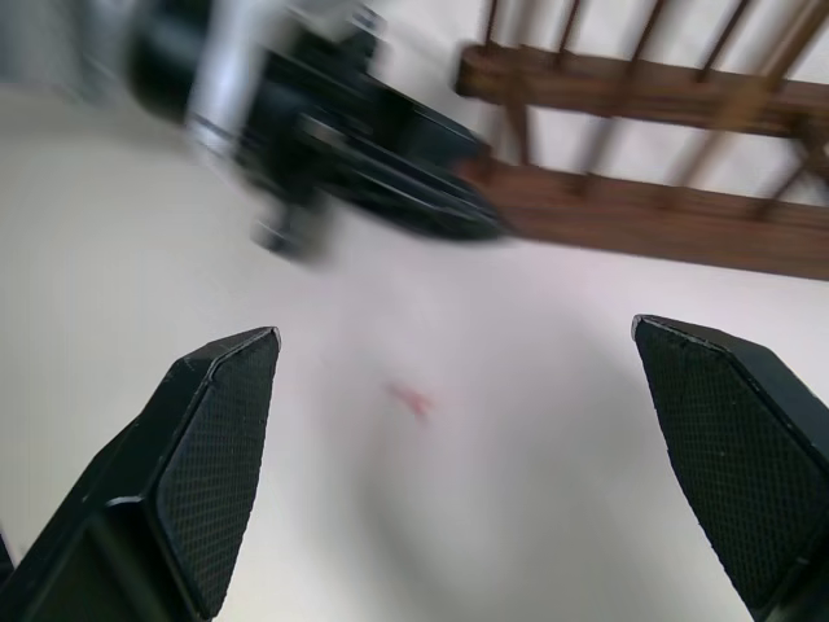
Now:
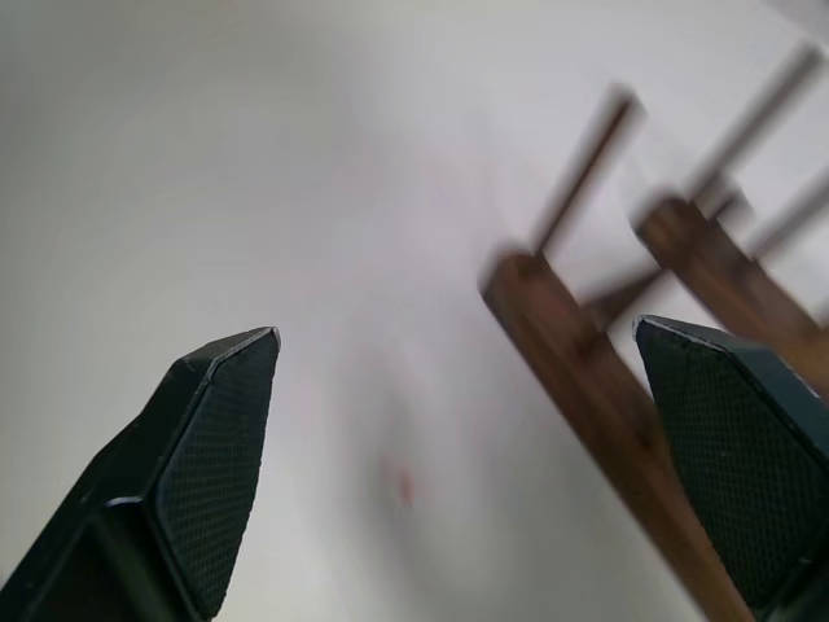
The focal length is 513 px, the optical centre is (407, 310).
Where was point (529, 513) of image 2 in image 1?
[525, 416]
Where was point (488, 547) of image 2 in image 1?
[490, 453]
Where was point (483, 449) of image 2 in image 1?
[471, 364]
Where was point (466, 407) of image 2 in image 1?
[448, 329]
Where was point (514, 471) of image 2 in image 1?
[505, 380]
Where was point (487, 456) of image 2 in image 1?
[476, 370]
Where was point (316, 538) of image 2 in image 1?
[317, 469]
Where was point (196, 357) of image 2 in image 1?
on the gripper
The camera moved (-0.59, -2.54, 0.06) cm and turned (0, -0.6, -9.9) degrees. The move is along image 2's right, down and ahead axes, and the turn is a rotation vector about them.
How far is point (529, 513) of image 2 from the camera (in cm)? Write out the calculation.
In image 1: (525, 416)
Lens distortion: small
With the camera's turn undone = (525, 416) rotated by (0, 0.6, 9.9) degrees = (511, 435)
Disparity in y = 435 − 513 = -78 px
Pixels from centre = 435 − 310 = 125 px
Depth = (focal length × move down − pixels from centre × move ahead) / disparity = (513 × (-2.54) − 125 × 0.06) / (-78) = (-1303.02 − 7.5) / (-78) = -1310.52 / (-78) = 16.8 cm
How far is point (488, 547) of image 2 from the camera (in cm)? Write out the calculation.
In image 1: (490, 453)
Lens distortion: small
With the camera's turn undone = (490, 453) rotated by (0, 0.6, 9.9) degrees = (470, 466)
Disparity in y = 466 − 547 = -81 px
Pixels from centre = 466 − 310 = 156 px
Depth = (focal length × move down − pixels from centre × move ahead) / disparity = (513 × (-2.54) − 156 × 0.06) / (-81) = (-1303.02 − 9.36) / (-81) = -1312.38 / (-81) = 16.2 cm
